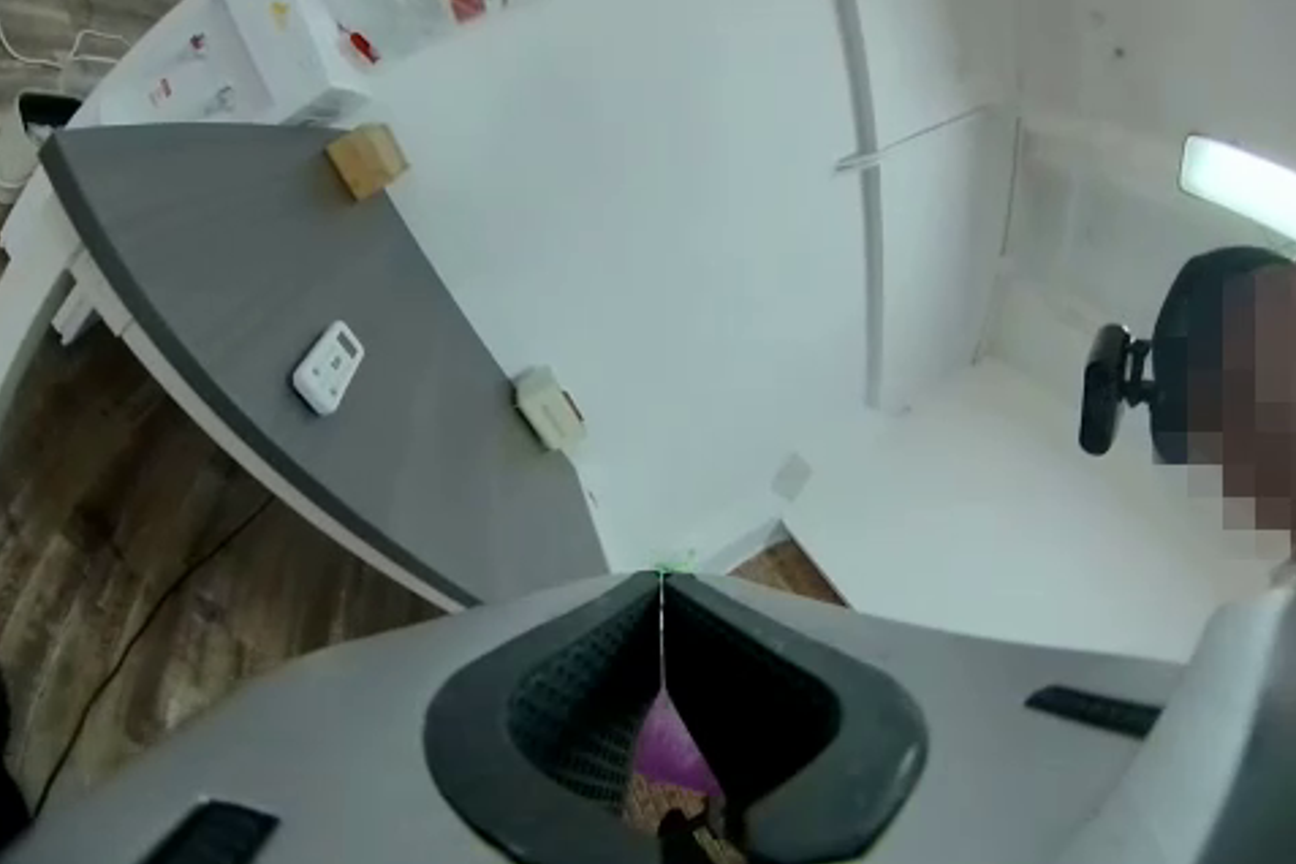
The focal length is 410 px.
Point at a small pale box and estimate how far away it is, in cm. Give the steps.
Position in the image: (547, 408)
Endpoints: (519, 374), (577, 446)
Apparent size = √((577 - 519)² + (446 - 374)²) = 92 px
True size ≈ 25.6 cm
Distance = focal length × true size / apparent size = 410 × 25.6 / 92 = 114.1 cm
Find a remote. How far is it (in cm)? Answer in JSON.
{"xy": [327, 368], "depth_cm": 32.6}
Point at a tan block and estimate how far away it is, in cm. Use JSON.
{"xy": [362, 167], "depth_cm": 57.5}
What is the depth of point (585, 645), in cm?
7.1
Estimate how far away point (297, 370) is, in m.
0.290
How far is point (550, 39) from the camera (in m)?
0.747
